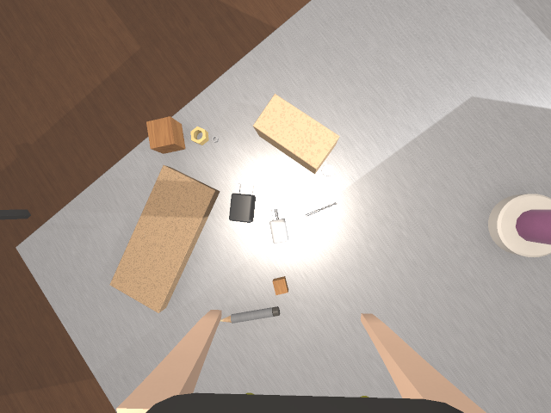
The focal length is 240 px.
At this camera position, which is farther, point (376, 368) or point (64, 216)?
point (64, 216)

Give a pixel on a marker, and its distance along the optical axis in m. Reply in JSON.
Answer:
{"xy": [252, 315], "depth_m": 0.389}

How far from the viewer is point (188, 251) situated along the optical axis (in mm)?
399

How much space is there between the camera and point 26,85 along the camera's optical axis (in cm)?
148.9

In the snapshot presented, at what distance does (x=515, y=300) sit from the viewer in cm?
35.3

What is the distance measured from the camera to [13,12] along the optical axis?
4.943ft

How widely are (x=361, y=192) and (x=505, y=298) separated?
10.34 inches

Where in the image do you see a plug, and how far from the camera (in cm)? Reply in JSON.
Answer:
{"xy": [278, 228], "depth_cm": 37.0}

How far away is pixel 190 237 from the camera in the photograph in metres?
0.393

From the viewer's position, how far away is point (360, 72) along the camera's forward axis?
15.12 inches

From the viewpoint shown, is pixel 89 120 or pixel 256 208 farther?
pixel 89 120

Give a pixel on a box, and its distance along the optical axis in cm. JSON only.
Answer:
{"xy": [295, 133], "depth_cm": 34.3}

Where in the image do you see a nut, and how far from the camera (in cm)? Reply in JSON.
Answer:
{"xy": [196, 132], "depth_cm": 41.1}

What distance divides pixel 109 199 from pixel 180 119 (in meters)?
0.198

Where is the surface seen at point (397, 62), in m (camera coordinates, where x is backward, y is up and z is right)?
(-0.377, 0.229, 0.193)

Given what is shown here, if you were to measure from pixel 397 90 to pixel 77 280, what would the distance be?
25.68 inches

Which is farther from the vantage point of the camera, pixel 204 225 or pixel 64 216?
pixel 64 216

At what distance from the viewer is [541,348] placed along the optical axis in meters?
0.348

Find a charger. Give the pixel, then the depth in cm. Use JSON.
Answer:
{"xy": [242, 206], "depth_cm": 38.2}

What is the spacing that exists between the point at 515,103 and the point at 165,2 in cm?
175.7

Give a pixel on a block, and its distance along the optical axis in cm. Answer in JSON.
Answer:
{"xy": [280, 286], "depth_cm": 38.3}

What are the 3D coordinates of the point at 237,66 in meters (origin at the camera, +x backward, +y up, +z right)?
(-0.410, 0.241, -0.066)

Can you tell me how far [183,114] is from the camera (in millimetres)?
422
